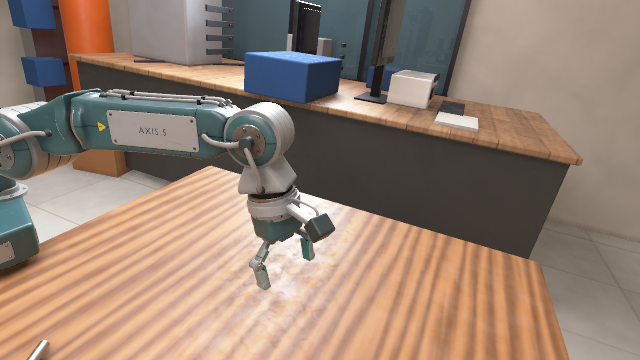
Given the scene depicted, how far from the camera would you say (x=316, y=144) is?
80.71 inches

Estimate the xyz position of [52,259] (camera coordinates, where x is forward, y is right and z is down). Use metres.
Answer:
(0.755, -0.590, 0.175)

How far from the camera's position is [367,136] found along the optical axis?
6.266ft

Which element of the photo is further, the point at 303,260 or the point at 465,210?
the point at 465,210

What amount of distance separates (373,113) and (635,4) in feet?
6.565

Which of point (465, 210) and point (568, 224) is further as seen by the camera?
point (568, 224)

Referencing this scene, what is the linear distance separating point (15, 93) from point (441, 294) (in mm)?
3934

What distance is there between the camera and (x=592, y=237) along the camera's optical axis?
2719 millimetres

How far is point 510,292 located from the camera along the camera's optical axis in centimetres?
83.1

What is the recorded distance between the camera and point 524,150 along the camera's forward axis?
5.266 ft

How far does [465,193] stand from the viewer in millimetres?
1808

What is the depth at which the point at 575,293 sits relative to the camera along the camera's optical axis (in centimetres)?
205.0

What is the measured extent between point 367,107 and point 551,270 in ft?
5.304

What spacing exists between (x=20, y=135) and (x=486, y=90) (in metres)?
2.980

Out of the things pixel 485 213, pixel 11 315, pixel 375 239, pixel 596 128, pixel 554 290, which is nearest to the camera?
pixel 11 315

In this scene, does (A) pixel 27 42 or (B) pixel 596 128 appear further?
(A) pixel 27 42

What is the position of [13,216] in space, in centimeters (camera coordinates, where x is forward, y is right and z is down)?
(73.1, -65.4, 7.8)

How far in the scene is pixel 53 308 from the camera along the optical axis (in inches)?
25.14

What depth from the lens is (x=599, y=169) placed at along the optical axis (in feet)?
8.719

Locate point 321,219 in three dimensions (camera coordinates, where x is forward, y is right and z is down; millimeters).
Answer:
(380, 2, 44)

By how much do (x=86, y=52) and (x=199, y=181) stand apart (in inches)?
96.84

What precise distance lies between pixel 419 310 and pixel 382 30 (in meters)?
1.597

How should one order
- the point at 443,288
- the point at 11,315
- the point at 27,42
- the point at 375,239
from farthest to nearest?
the point at 27,42
the point at 375,239
the point at 443,288
the point at 11,315
